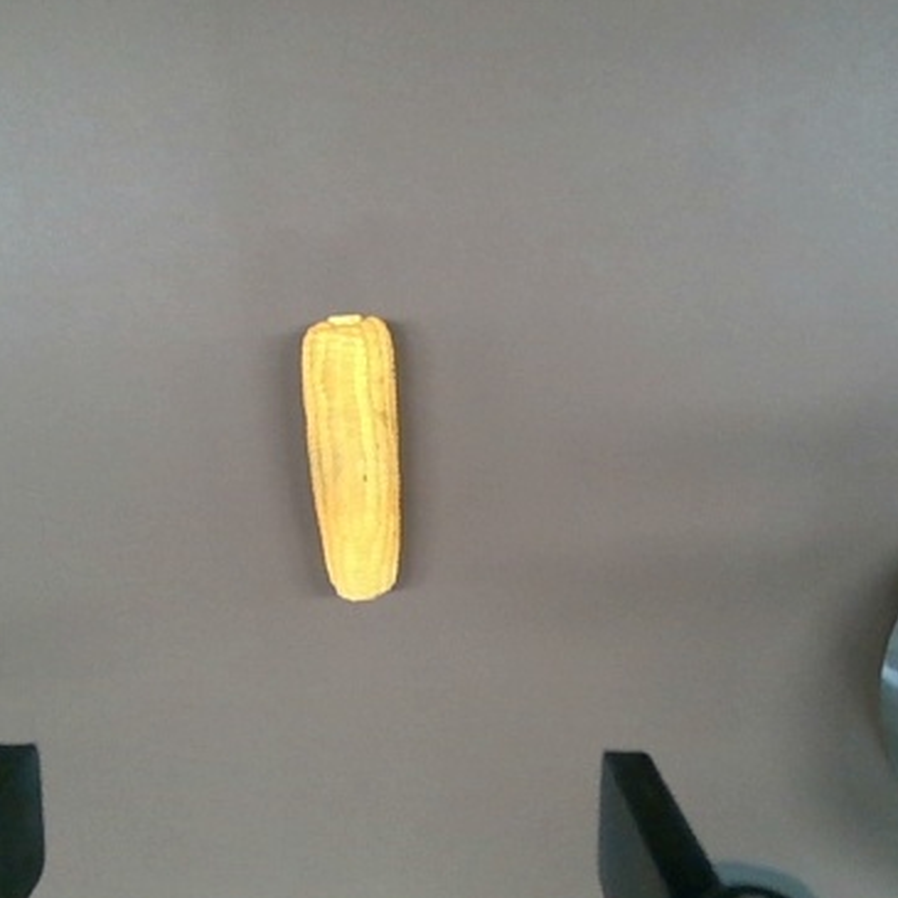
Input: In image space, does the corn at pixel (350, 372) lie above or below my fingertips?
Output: The corn at pixel (350, 372) appears above the fingertips in the photo.
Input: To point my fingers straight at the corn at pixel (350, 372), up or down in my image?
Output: Up, in its own frame.
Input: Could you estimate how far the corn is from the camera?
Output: 49.5 cm from the camera.
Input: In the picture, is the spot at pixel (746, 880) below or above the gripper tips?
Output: The spot at pixel (746, 880) appears below the gripper tips in the picture.
